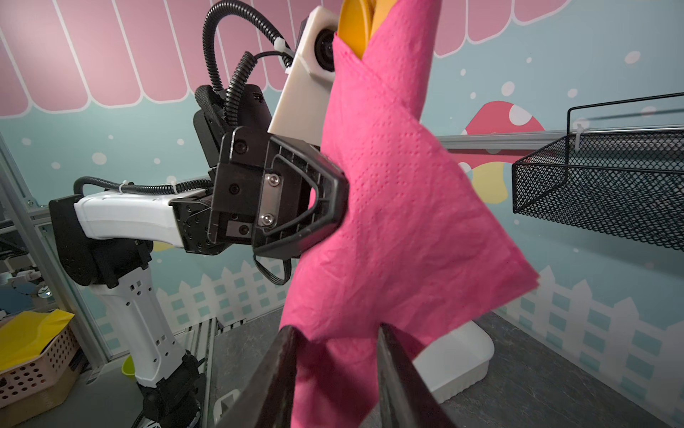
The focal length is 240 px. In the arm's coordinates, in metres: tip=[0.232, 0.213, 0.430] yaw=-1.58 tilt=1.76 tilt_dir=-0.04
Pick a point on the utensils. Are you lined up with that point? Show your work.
Utensils: pixel (355, 25)
Going straight down, the gripper lands at: (333, 341)
Error right in the image: about 0.023 m
Error up in the image: about 0.031 m
Image right, in the arm's axes = (cos(yaw), sin(yaw)) = (cos(-1.58), sin(-1.58)) = (-0.009, -1.000)
Image up, in the arm's axes = (-sin(yaw), cos(yaw)) = (1.000, -0.009)
Move = error right * image right + error up * image up = 0.023 * (-0.009, -1.000) + 0.031 * (1.000, -0.009) = (0.031, -0.023) m
New position = tip + move = (0.232, 0.213) + (0.031, -0.023) = (0.263, 0.190) m
Length of the move = sqrt(0.031^2 + (-0.023)^2) = 0.039 m
Lined up (within 0.02 m)? 0.039 >= 0.02, so no
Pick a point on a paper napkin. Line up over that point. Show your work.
Paper napkin: pixel (399, 207)
Going straight down, the gripper lands at: (333, 341)
Error right in the image: about 0.027 m
Error up in the image: about -0.007 m, after correcting for the viewing angle (in raw pixels, the point is above the landing spot)
Image right, in the arm's axes = (cos(yaw), sin(yaw)) = (cos(-1.58), sin(-1.58)) = (-0.009, -1.000)
Image up, in the arm's axes = (-sin(yaw), cos(yaw)) = (1.000, -0.009)
Move = error right * image right + error up * image up = 0.027 * (-0.009, -1.000) + (-0.007) * (1.000, -0.009) = (-0.007, -0.027) m
New position = tip + move = (0.232, 0.213) + (-0.007, -0.027) = (0.225, 0.186) m
Length of the move = sqrt((-0.007)^2 + (-0.027)^2) = 0.028 m
Lined up to begin with (within 0.02 m)? 0.028 >= 0.02, so no
